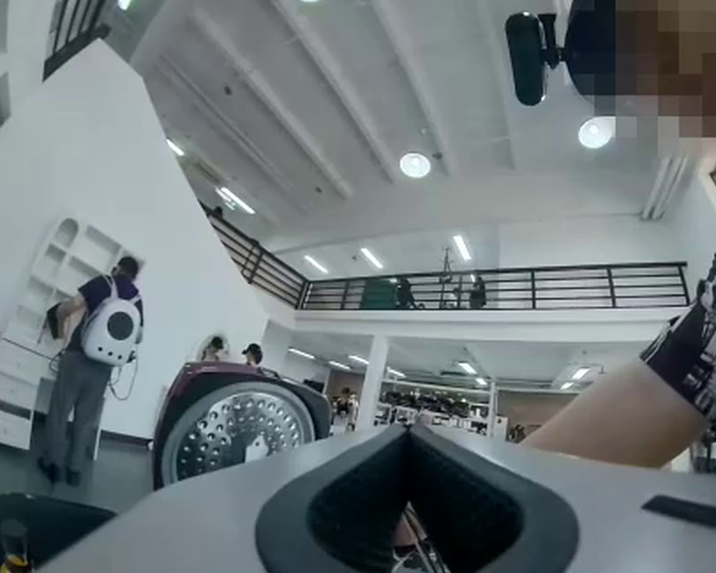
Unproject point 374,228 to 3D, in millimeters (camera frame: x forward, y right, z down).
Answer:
(6547, 399, -1450)

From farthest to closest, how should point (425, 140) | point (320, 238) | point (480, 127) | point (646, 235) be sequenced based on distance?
point (320, 238) → point (425, 140) → point (480, 127) → point (646, 235)

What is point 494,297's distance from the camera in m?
4.38

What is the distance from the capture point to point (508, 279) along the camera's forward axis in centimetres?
424.9

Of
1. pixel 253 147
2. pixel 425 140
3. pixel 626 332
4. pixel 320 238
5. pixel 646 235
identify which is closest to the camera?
pixel 626 332

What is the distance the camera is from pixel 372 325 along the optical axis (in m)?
5.10

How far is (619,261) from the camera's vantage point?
10.448ft

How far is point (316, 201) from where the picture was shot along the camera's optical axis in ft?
25.57

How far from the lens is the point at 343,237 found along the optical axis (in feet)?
23.09

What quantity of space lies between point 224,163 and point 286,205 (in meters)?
2.19

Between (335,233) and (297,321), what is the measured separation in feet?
8.56

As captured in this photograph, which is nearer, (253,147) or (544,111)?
(544,111)

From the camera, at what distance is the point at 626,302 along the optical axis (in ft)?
9.59

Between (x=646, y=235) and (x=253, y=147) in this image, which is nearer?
(x=646, y=235)

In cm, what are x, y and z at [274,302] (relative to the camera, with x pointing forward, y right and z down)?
(583.4, -184.2, 34.1)

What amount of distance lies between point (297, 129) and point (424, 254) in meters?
4.73

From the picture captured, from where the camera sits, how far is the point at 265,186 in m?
7.57

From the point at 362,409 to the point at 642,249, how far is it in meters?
5.74

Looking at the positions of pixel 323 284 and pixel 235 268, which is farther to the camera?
pixel 323 284

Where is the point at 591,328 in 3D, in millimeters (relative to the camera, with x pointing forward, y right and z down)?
(2980, 3382, 613)

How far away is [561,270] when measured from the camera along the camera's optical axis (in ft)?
12.08

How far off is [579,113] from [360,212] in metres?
5.39

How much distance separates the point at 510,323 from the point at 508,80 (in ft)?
13.33
